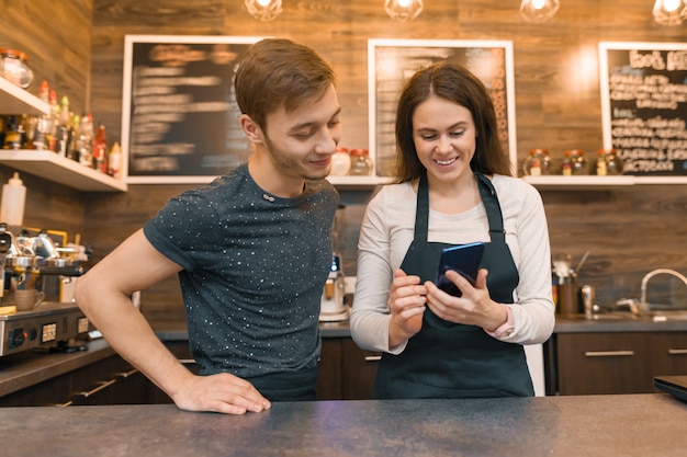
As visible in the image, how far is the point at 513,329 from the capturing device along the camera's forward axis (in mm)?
1148

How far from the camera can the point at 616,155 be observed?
2818 mm

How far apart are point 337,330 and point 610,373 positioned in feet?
4.09

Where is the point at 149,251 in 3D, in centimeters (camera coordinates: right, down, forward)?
(-38, 5, 102)

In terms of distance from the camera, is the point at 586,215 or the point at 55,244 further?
the point at 586,215

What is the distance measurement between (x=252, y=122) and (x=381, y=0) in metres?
2.22

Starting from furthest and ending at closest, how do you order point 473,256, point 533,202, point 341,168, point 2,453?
point 341,168 → point 533,202 → point 473,256 → point 2,453

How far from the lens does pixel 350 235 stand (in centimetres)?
291

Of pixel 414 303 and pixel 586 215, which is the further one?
pixel 586 215

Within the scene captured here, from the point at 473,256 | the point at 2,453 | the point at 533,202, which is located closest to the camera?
the point at 2,453

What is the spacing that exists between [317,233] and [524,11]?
1642 mm

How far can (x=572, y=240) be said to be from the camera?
9.71ft

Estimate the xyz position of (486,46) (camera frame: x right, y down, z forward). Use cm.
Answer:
(82, -105, 297)

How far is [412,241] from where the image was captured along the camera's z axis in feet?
4.37

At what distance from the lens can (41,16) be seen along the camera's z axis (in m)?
2.38

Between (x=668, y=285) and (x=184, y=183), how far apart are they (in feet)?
9.18

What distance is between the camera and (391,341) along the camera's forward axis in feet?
4.00

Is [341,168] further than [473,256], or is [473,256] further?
[341,168]

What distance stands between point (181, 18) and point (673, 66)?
287 centimetres

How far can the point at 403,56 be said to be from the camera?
2961 millimetres

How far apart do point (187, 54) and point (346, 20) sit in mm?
927

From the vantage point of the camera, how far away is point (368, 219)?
1.41 m

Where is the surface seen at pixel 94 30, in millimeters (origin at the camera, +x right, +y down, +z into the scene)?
(-1416, -1132, 2945)
